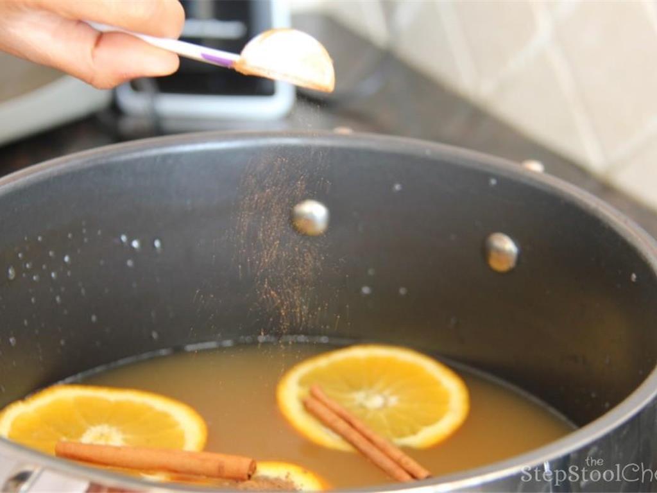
1. Planning a pinch grasp on the pot rivet at pixel <501, 252>: how wide is it (centimetres)?
Somewhere near 1.7 cm.
2. What's the z-distance of the cinnamon stick at pixel <161, 459> from the camera (centimetres)?
56.3 cm from the camera.
3. What's your best estimate of how long the orange slice at pixel <378, 395> is (centimetres)?
close to 8.0 cm
